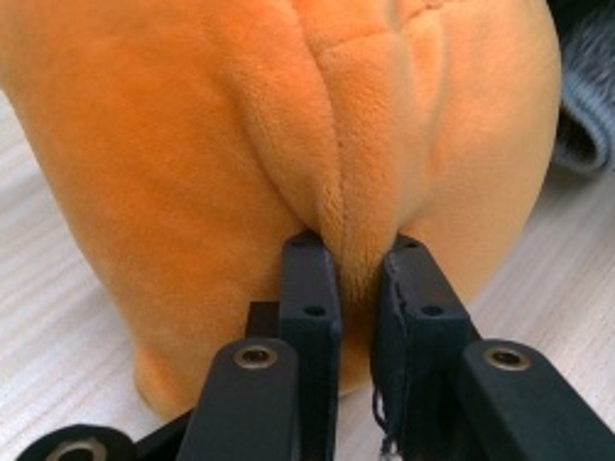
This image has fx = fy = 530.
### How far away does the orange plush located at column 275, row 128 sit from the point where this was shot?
~8.3 cm

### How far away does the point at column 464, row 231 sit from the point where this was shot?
~10.5 cm

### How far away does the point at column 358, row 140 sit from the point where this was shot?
~8.4 cm

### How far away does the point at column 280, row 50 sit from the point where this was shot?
~8.1 cm

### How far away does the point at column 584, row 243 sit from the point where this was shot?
~19.0 cm

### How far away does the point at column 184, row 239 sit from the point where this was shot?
~9.4 cm

